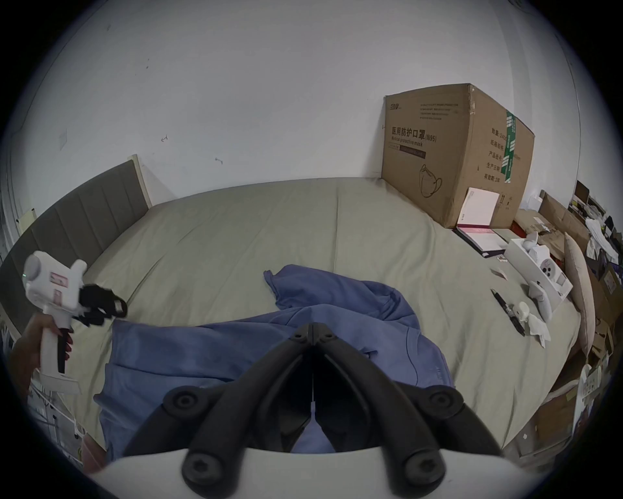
Check which of the surface at (240, 109) and the surface at (219, 187) is farther from the camera.
Answer:
The surface at (219, 187).
Which of the surface at (160, 184) and the surface at (347, 313) is the camera farther from?
Answer:
The surface at (160, 184).
Estimate the camera's range to the surface at (437, 211).
Answer:
55.5 cm.
Which sits further from the lens, the surface at (243, 223) or the surface at (300, 161)?
Answer:
The surface at (300, 161).
Please estimate how far the surface at (243, 223) lies from the surface at (240, 109).
Answer:
65.8 cm.
